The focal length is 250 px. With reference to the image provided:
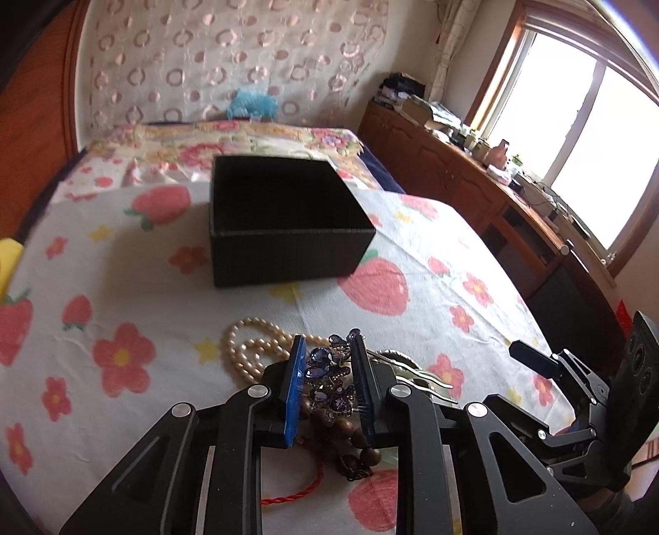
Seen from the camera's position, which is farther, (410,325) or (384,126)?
(384,126)

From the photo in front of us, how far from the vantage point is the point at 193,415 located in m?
0.06

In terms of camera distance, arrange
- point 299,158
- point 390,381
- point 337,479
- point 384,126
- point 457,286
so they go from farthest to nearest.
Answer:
point 384,126
point 457,286
point 299,158
point 337,479
point 390,381

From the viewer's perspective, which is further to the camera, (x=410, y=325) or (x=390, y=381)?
(x=410, y=325)

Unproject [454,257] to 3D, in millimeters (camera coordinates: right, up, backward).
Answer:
(177, 31, -325)

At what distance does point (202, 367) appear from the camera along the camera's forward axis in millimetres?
147

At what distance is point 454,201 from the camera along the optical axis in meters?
1.32

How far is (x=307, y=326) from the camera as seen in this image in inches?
7.56

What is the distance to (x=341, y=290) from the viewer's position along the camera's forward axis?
0.23 metres

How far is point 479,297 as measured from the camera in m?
0.29

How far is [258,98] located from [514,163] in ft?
6.14

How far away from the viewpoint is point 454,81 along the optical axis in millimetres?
1410

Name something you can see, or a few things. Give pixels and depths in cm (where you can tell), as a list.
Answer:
- black box (288, 231)
- purple hair comb (330, 381): 11.9 cm

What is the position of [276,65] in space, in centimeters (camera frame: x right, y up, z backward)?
(-40.0, 161.6, -136.9)

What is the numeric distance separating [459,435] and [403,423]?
0.02m

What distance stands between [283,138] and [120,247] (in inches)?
45.78

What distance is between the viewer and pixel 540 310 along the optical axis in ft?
2.02

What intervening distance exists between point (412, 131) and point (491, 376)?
5.840 ft
